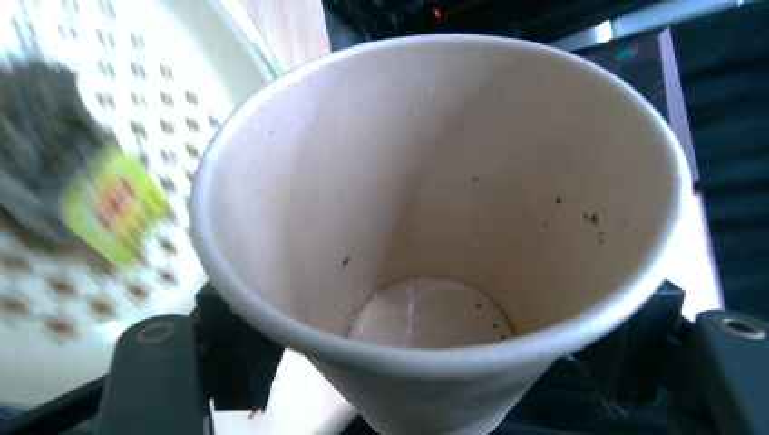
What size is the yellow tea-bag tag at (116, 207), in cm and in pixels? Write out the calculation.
Real size ≈ 2.8 cm
Endpoints: (79, 170), (146, 237)
Size in pixels = √((146 − 79)² + (237 − 170)²) = 95 px
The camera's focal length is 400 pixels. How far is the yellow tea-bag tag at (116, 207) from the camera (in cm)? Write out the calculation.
Depth = focal length × real size / size in pixels = 400 × 2.8 / 95 = 11.8 cm
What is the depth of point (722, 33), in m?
1.821
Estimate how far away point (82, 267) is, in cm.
11.5
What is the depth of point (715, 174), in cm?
192.8
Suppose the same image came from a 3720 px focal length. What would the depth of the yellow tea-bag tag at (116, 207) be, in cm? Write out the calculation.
Depth = focal length × real size / size in pixels = 3720 × 2.8 / 95 = 109.6 cm
